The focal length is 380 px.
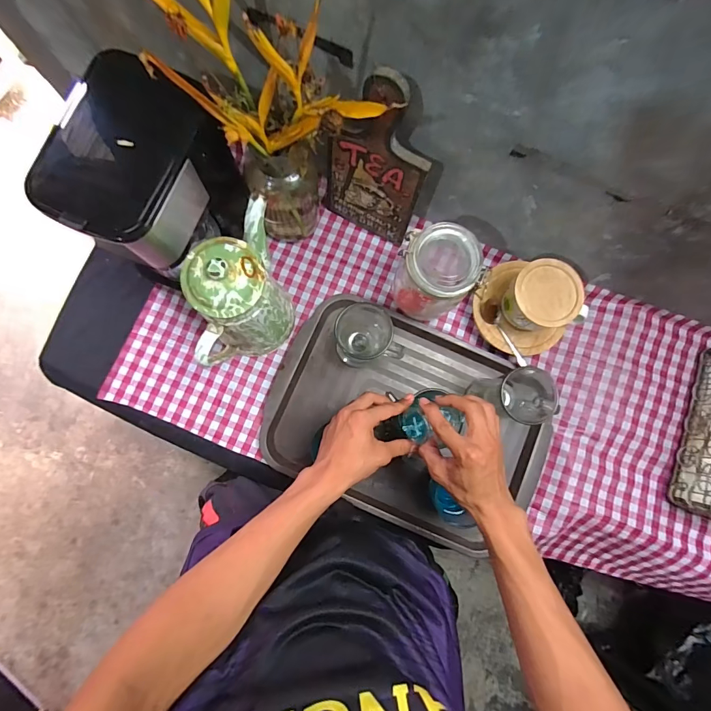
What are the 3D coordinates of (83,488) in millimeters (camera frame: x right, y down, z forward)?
(-842, 411, 1182)

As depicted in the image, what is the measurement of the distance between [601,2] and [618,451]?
55.5 cm

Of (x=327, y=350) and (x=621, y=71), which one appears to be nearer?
(x=621, y=71)

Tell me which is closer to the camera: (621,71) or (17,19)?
(621,71)

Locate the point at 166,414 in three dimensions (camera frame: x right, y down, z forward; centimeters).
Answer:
(-29.6, 9.2, 59.6)

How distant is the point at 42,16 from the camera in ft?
1.796

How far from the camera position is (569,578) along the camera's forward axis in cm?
103.9

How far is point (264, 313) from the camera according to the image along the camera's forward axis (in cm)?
49.2

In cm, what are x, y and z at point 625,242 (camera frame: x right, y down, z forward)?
(35.5, -14.9, 50.2)

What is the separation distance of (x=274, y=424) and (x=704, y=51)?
60.0 centimetres

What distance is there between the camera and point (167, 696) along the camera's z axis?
0.911 feet

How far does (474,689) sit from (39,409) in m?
1.606

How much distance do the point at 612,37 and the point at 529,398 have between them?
402mm

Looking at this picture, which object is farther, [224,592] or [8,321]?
[8,321]

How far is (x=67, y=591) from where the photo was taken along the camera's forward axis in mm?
1115

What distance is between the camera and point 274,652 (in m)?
0.303

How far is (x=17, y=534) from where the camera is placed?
3.722 feet

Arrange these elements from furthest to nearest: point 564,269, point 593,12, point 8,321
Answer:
point 8,321 → point 564,269 → point 593,12

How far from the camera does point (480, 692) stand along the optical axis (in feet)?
3.878

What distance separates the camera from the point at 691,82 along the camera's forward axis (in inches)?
12.14

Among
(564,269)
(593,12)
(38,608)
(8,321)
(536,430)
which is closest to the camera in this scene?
(593,12)

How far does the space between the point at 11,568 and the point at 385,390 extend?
4.221ft

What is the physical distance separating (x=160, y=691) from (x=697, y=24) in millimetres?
617
